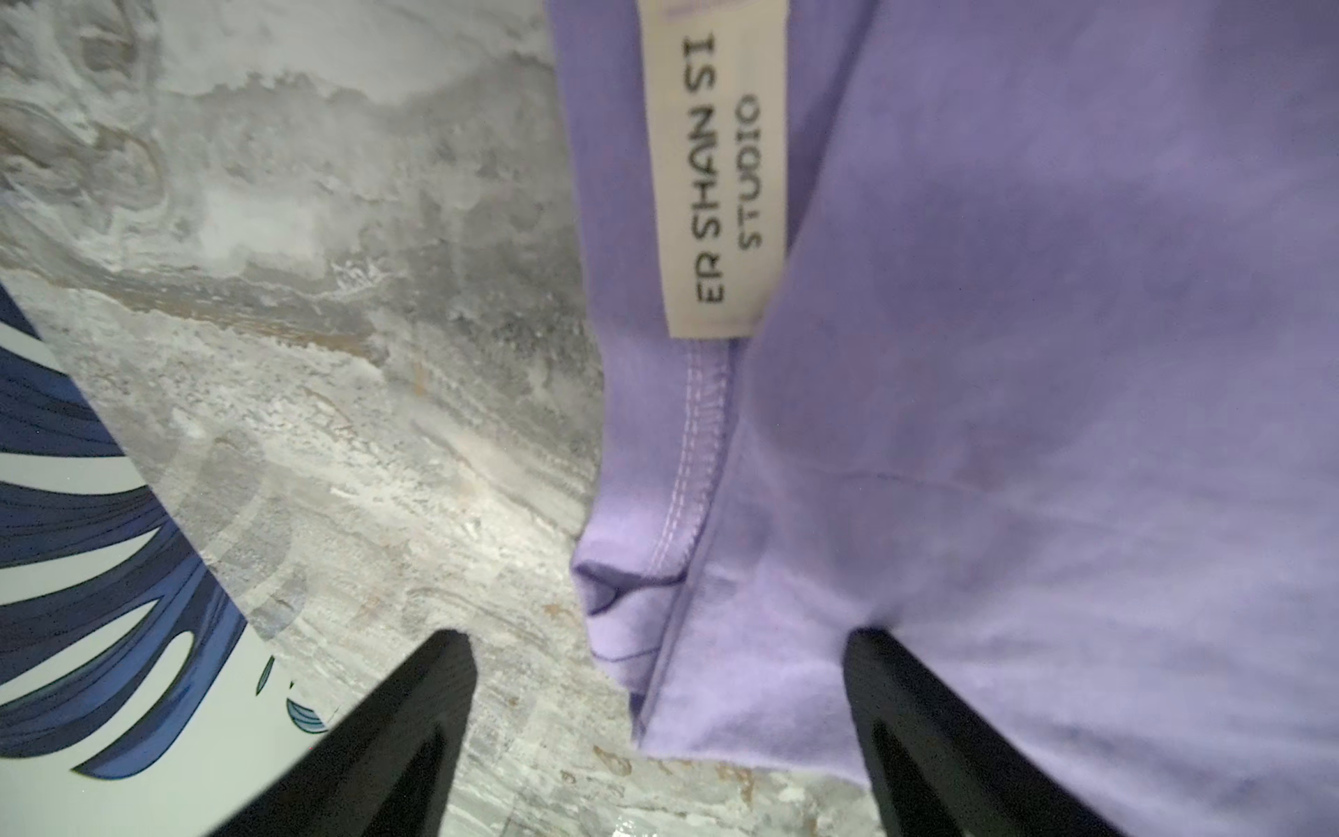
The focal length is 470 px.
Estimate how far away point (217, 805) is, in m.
0.255
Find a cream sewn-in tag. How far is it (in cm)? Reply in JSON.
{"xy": [713, 165], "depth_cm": 6.5}
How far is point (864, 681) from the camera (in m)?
0.087
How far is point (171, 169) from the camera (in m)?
0.093
